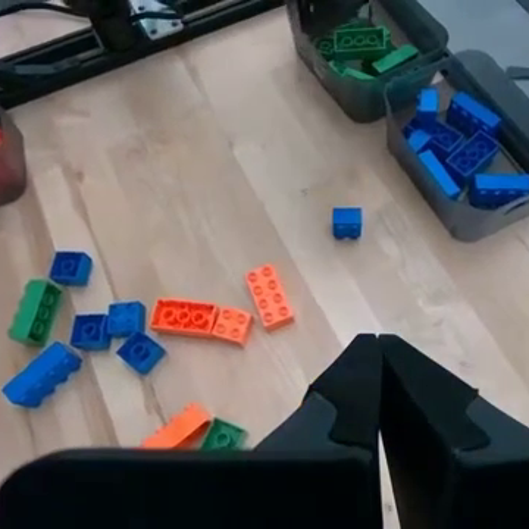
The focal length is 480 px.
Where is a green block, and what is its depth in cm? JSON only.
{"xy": [34, 316], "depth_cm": 47.9}
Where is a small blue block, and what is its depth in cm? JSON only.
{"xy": [138, 351], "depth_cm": 47.6}
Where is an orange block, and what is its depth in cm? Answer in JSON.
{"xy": [276, 315], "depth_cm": 48.8}
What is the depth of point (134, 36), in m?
0.65
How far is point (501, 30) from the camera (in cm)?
186.2
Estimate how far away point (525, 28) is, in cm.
186.3
